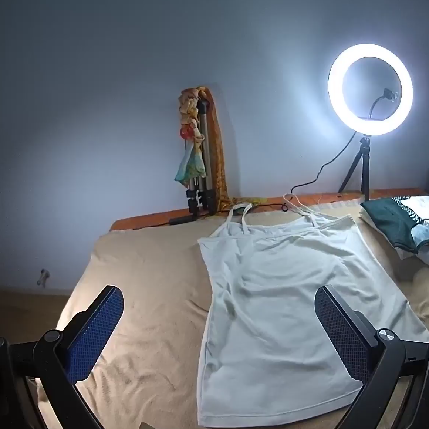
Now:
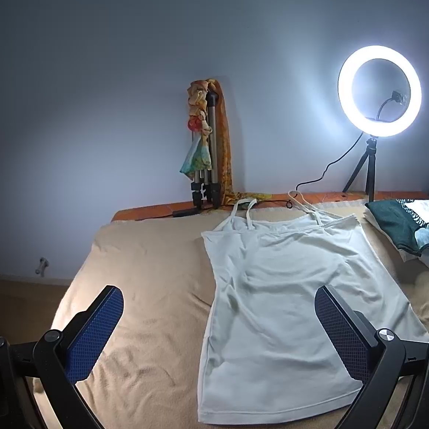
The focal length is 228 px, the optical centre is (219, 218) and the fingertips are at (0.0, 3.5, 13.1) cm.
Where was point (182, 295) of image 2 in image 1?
[180, 302]
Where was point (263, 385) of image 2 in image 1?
[261, 388]
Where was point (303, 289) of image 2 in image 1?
[300, 292]
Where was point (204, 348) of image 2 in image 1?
[202, 353]
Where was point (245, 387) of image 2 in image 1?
[242, 390]
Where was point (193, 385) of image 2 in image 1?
[192, 390]
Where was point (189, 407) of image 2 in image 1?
[189, 411]
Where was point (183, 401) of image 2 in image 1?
[183, 405]
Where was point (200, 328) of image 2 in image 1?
[198, 334]
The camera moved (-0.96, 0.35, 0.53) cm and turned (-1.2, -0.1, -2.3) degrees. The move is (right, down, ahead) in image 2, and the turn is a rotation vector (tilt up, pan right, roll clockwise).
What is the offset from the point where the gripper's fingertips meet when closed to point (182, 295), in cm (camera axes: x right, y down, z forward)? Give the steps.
Same point in image 1: (180, 302)
Lens distortion: small
Corrected for the turn = (180, 302) rotated by (1.2, 0.1, 2.3) degrees = (177, 295)
Disparity in x = 177 - 182 = -5 px, too small to triangulate
Depth by eye ~ 35.5 cm
Right of the camera ~ -6.1 cm
Down from the camera ~ 12.6 cm
From the fingertips = (right, down, depth) - fingertips = (-6.1, 12.6, 35.5) - (0.0, 3.5, 13.1) = (-6.1, 9.1, 22.4) cm
If I closed now, would that point be between the fingertips? no
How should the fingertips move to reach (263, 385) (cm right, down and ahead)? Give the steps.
Same point in image 1: (261, 388)
Lens distortion: too large to triangulate
Depth by eye ~ 21.5 cm
Right of the camera ~ 5.4 cm
Down from the camera ~ 20.1 cm
From the fingertips = (right, down, depth) - fingertips = (5.4, 20.1, 21.5) - (0.0, 3.5, 13.1) = (5.4, 16.6, 8.4) cm
If I closed now, would that point be between the fingertips? no
